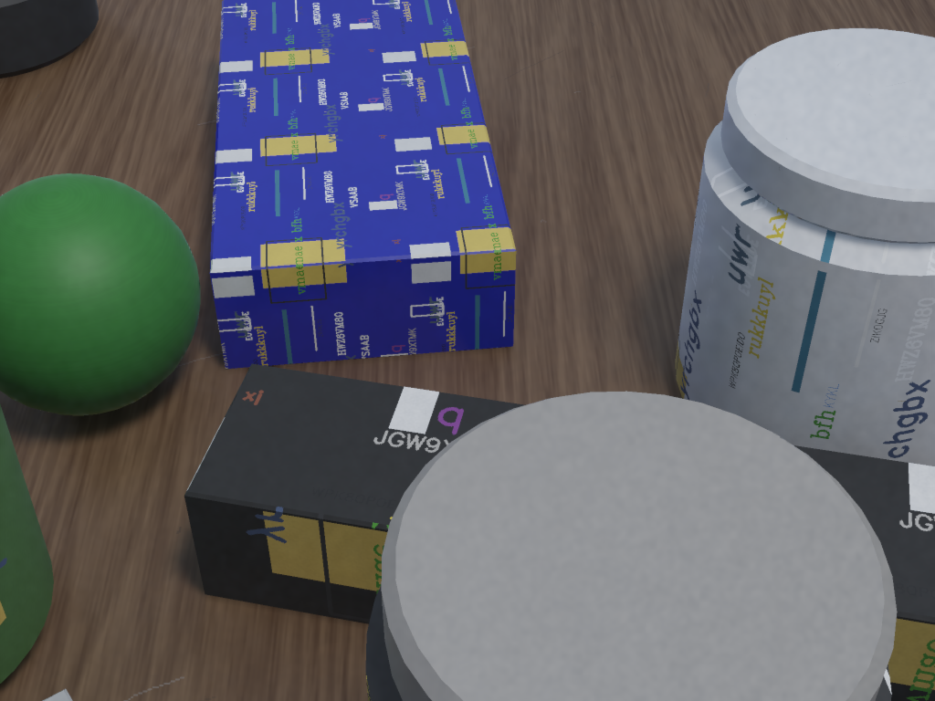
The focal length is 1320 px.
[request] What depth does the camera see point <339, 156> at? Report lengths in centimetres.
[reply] about 41.0 cm
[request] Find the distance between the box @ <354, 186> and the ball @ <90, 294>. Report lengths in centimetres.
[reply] about 9.5 cm
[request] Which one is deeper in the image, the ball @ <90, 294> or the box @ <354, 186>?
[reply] the box
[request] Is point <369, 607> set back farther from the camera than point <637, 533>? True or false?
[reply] true
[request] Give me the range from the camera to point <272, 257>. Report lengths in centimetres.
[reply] about 37.1 cm
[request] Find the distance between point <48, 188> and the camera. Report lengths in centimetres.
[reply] about 34.6 cm
